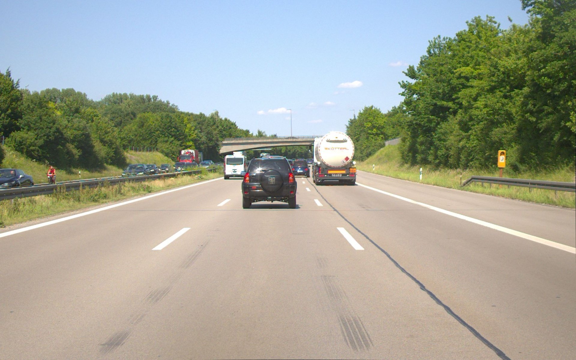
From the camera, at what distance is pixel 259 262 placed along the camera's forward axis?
15744 millimetres

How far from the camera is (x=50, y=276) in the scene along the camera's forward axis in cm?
1382

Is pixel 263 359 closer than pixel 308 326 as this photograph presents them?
Yes

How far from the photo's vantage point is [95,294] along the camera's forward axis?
12.0 m

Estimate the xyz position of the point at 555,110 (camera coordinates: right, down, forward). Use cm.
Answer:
(1369, -331, 5221)

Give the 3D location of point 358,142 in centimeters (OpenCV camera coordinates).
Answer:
(450, -210, 6389)

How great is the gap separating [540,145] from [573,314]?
4927cm

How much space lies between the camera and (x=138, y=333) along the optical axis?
916 centimetres

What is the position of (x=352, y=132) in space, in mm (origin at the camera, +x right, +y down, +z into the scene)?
(4097, -2709, 63860)

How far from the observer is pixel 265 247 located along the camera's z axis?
18.4 m

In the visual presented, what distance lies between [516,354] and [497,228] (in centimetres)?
1534

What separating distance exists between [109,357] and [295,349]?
1.51m

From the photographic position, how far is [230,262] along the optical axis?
615 inches

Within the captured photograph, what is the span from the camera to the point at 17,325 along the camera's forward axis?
9642mm

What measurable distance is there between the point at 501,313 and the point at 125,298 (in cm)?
417

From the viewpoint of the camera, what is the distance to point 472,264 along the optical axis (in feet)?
50.4

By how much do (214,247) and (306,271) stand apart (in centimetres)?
436

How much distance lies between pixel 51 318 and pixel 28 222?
16333mm

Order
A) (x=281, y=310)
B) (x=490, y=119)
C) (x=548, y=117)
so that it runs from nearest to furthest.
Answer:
(x=281, y=310) → (x=548, y=117) → (x=490, y=119)

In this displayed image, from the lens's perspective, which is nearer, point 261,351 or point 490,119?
point 261,351

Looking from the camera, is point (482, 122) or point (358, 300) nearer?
point (358, 300)

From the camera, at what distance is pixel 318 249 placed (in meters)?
18.0

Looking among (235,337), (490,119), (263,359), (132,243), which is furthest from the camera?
(490,119)
